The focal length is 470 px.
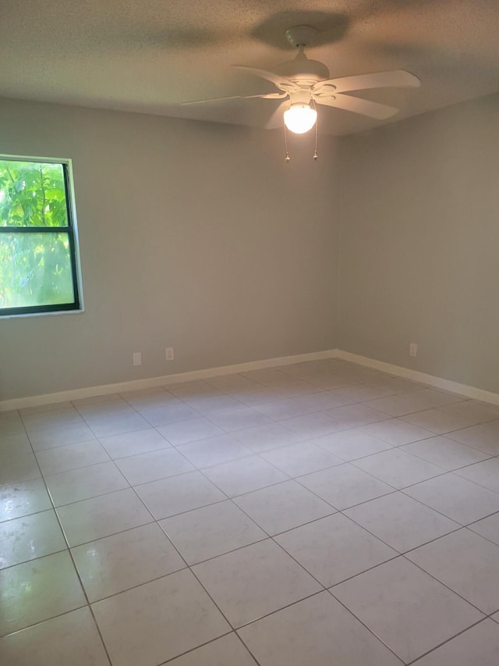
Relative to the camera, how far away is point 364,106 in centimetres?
275

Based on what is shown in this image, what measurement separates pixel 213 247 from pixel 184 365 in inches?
44.1

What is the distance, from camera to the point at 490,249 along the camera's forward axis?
11.8 feet

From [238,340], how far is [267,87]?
2.24 metres

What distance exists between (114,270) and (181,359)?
1014 millimetres

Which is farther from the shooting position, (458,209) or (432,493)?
(458,209)

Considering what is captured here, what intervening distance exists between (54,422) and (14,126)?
2175 millimetres

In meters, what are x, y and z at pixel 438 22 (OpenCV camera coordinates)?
(0.92, -1.50, 2.26)

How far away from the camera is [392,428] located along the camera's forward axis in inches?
126

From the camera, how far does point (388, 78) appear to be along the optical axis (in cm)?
224

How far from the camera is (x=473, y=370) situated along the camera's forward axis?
12.5 ft

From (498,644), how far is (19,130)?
3.99 metres

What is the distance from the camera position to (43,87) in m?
3.14

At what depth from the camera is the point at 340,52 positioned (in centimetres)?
263

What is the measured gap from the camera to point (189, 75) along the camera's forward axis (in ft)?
9.62

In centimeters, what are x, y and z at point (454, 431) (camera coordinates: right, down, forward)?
(138, 66, 314)

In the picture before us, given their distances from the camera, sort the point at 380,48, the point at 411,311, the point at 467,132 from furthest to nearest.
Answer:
the point at 411,311 > the point at 467,132 > the point at 380,48

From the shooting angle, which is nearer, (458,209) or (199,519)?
(199,519)

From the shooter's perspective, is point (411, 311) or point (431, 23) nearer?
point (431, 23)

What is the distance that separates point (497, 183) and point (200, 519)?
3162 mm

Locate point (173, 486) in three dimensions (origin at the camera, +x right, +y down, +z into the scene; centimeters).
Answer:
(-40, 82, 247)

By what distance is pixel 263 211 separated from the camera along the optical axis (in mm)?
4504

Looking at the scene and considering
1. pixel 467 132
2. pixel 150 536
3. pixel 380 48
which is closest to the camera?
pixel 150 536
